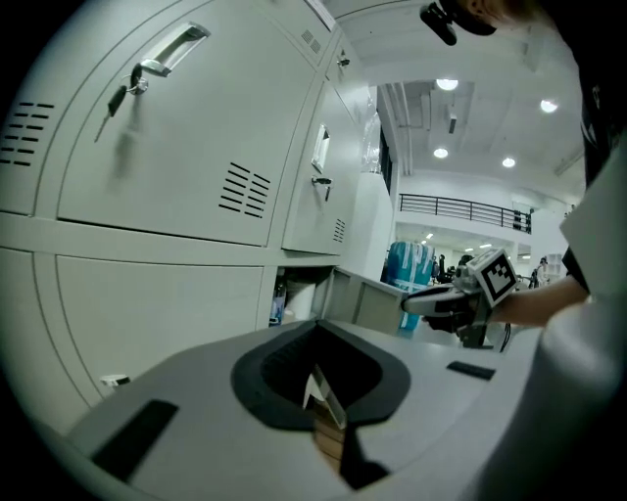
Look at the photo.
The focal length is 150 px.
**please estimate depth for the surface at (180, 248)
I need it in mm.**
129 mm

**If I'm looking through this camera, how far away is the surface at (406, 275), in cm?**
131.5 cm

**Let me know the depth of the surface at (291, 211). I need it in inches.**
10.0 in

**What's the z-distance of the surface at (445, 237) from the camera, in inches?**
184.2 in

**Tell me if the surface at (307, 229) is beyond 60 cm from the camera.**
no

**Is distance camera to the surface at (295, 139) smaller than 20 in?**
yes

